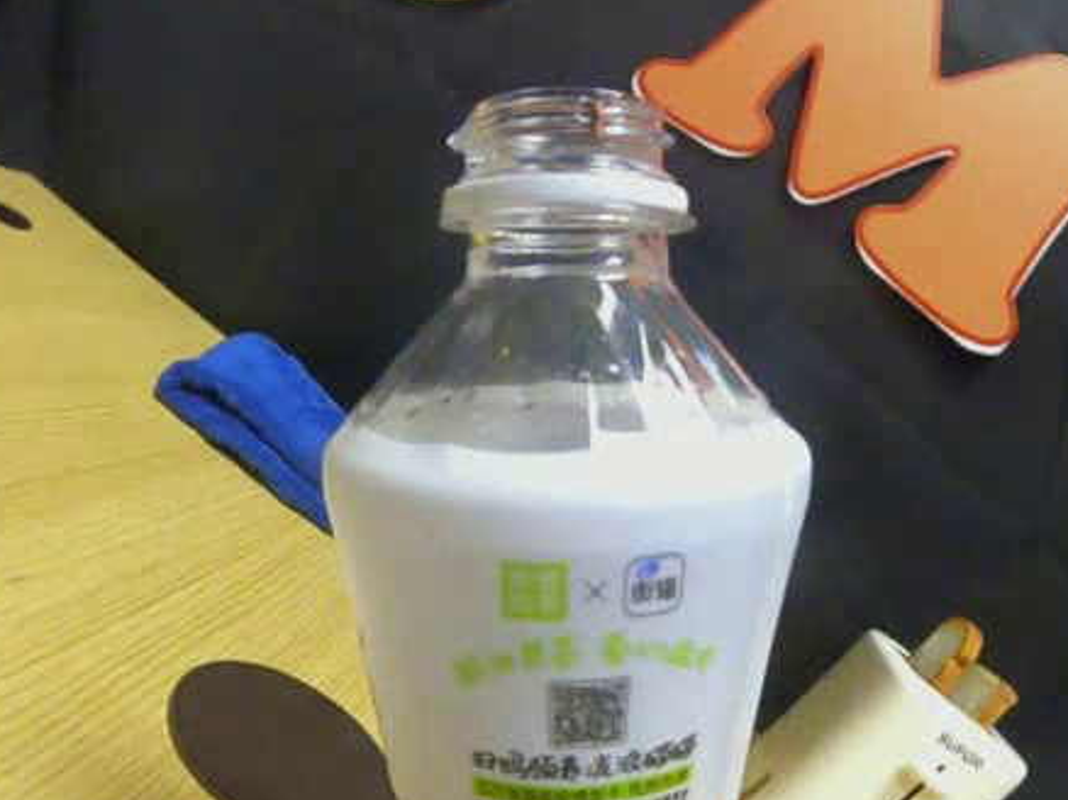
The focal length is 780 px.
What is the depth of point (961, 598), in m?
0.569
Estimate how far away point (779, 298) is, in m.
0.556
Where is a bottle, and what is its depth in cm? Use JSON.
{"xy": [566, 469], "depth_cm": 7.7}
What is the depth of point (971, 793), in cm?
37.5
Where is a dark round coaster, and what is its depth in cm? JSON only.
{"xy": [274, 750], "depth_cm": 27.1}
